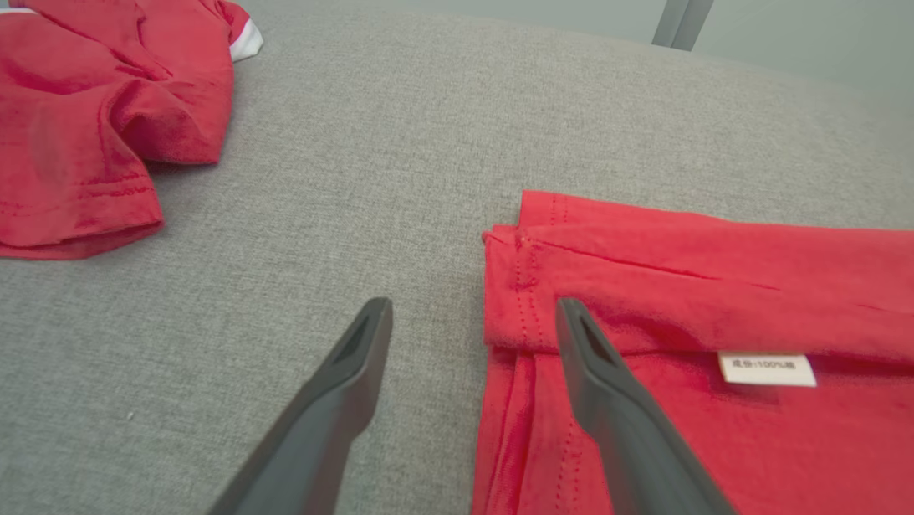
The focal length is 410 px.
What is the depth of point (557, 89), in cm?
25.6
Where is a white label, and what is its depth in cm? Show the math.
Location: (766, 368)
Endpoints: (720, 368), (813, 371)
Apparent size = √((813 - 720)² + (371 - 368)²) = 93 px
Actual size ≈ 2.8 cm
Distance = focal length × actual size / apparent size = 410 × 2.8 / 93 = 12.3 cm
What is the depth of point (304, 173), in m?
0.186
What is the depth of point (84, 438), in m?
0.119
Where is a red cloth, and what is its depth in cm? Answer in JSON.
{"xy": [762, 285], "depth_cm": 13.4}
